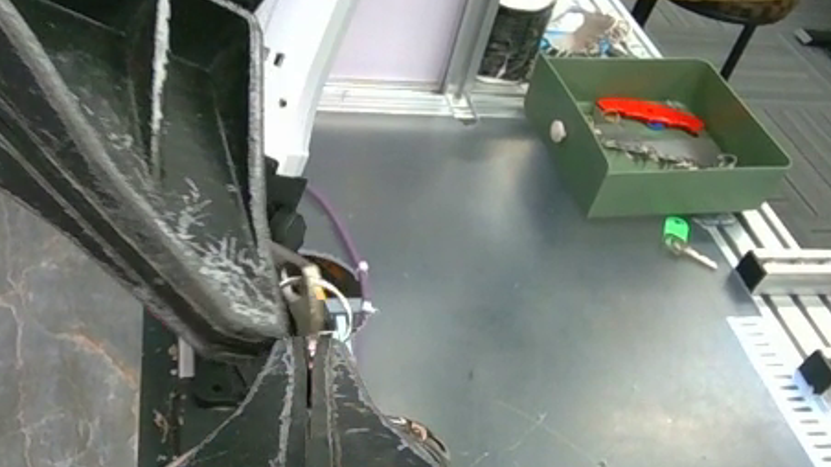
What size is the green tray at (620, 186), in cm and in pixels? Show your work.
Physical size ≈ 22.6 cm
Edges: (541, 136), (769, 136)
Size in pixels = 769 − 541 = 228 px
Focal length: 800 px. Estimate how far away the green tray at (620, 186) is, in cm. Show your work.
Distance = focal length × physical size / size in pixels = 800 × 22.6 / 228 = 79.3 cm
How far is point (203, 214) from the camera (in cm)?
15.2
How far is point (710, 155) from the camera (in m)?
0.829
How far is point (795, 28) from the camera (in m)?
2.979
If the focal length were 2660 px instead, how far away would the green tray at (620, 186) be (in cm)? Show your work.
Distance = focal length × physical size / size in pixels = 2660 × 22.6 / 228 = 263.7 cm
